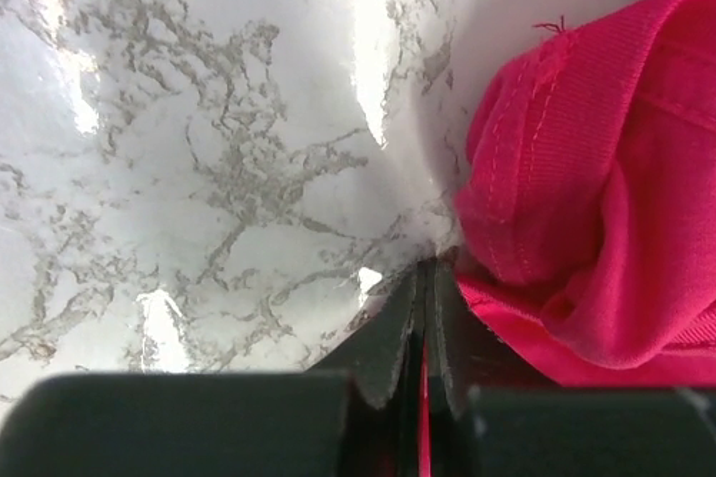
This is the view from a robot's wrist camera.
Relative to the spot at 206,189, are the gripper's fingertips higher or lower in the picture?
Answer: lower
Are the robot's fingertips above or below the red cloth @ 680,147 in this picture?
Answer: below
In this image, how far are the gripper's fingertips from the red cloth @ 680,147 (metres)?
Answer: 0.073 metres
